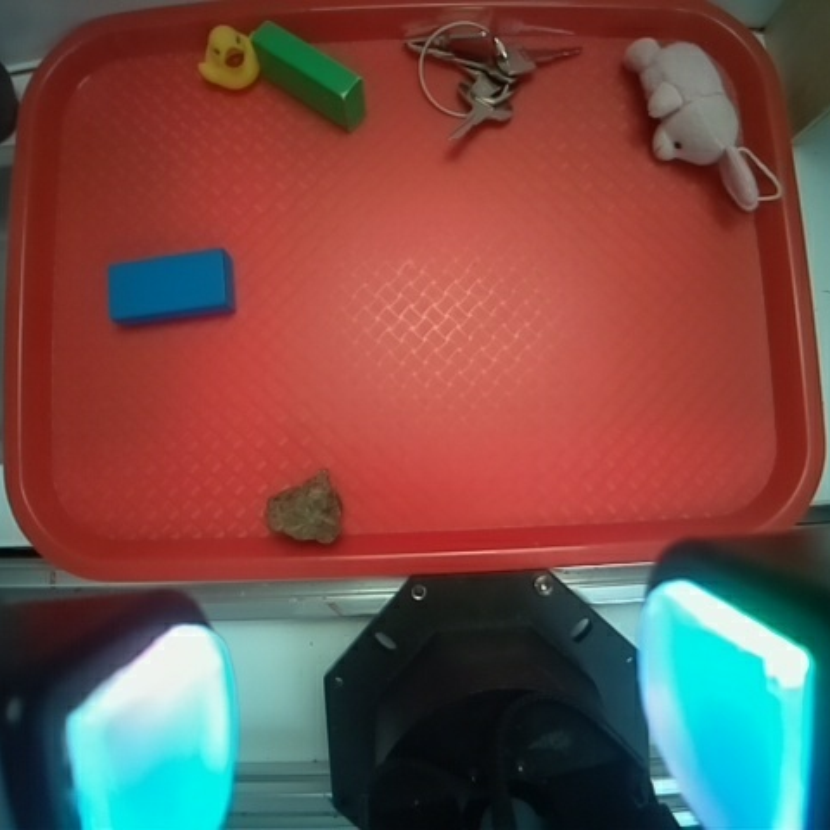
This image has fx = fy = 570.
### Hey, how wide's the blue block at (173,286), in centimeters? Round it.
3 centimeters.

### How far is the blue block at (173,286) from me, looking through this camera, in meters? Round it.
0.29 meters.

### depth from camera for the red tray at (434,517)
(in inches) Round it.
11 inches.

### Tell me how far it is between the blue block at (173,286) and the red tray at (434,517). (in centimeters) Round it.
18 centimeters.

